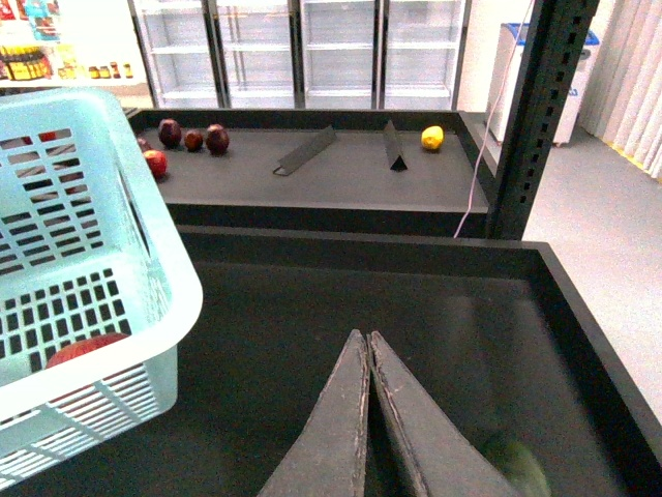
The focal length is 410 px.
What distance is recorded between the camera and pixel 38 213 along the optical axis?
411 millimetres

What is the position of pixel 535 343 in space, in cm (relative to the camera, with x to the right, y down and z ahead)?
(31.5, 13.8, 63.2)

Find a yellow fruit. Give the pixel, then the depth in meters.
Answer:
(431, 138), 1.250 meters

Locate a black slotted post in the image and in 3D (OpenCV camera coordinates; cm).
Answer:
(538, 115), at (31.1, -20.7, 61.3)

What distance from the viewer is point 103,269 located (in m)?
0.458

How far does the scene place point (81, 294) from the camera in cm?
43.0

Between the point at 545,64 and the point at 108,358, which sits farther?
the point at 545,64

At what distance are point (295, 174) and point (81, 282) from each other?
75.9cm

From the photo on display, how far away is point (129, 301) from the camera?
421 mm

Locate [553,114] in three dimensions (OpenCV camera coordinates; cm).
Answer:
(33.4, -20.9, 61.3)

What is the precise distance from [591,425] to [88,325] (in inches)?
23.27

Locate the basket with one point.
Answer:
[156, 260]

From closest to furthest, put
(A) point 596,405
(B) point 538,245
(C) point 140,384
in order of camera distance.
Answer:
1. (C) point 140,384
2. (A) point 596,405
3. (B) point 538,245

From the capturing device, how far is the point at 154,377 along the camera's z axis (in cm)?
26.5

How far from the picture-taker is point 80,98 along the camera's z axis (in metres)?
0.374

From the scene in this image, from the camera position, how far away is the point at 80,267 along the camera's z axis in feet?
1.498

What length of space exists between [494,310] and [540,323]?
0.237 feet

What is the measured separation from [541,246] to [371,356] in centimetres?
73.7

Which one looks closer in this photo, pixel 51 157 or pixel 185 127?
pixel 51 157

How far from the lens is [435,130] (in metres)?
1.256
